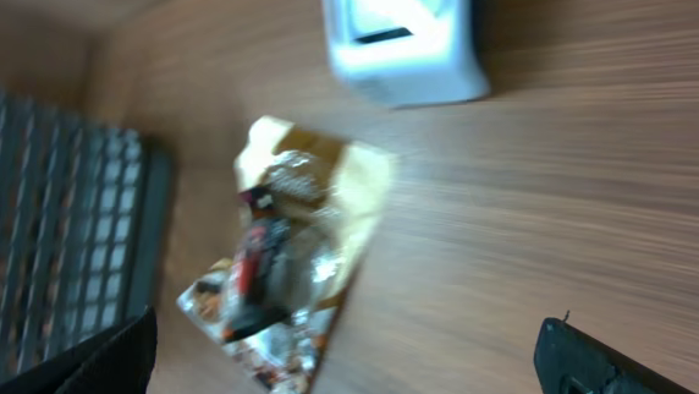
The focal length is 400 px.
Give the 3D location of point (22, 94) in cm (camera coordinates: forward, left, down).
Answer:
(73.0, 61.5, -19.2)

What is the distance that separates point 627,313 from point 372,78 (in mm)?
200

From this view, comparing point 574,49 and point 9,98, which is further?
point 9,98

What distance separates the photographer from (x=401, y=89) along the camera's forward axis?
0.897 feet

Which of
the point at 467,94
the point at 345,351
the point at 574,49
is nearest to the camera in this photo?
the point at 574,49

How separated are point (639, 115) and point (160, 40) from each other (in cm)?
60.7

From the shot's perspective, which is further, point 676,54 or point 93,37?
point 93,37

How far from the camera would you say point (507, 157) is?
25.2 centimetres

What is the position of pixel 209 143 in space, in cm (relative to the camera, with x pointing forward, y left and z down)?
(47.2, 16.8, -6.4)

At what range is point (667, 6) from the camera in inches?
8.15

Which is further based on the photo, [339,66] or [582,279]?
[339,66]

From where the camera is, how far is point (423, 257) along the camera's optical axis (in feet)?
0.928

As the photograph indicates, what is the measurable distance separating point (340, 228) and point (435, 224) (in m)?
0.081

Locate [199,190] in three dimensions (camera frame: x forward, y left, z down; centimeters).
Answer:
(47.7, 18.1, -0.8)

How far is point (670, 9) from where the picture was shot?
20.6 cm

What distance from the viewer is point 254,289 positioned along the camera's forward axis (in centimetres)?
30.9

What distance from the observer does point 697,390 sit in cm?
18.8

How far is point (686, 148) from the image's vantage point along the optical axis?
0.198 metres

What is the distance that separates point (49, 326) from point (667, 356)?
1.790ft

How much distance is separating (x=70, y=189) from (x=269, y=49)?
271mm

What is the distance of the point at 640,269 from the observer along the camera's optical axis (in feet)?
0.672

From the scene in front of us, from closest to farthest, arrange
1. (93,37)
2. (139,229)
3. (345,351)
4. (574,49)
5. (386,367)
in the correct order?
(574,49) → (386,367) → (345,351) → (139,229) → (93,37)

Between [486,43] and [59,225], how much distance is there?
46.2 cm
